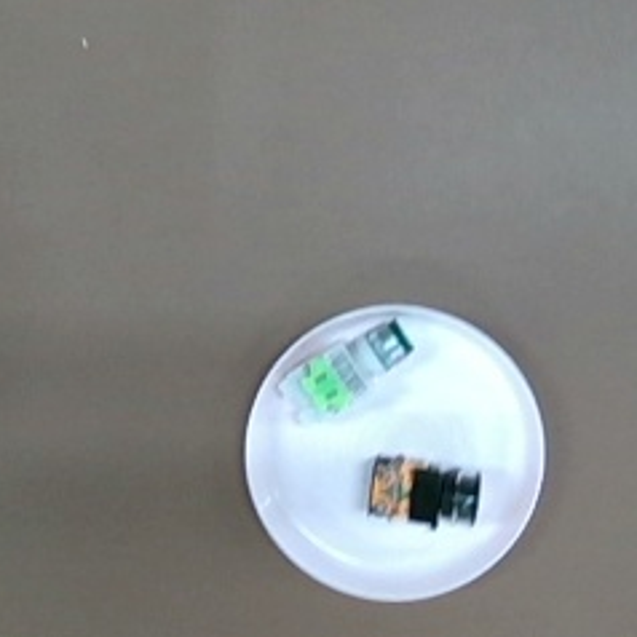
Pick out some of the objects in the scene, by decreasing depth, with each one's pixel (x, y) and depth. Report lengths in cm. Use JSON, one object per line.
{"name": "white round plate", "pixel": [461, 400], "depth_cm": 65.1}
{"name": "small clear bottle", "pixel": [330, 384], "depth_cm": 62.6}

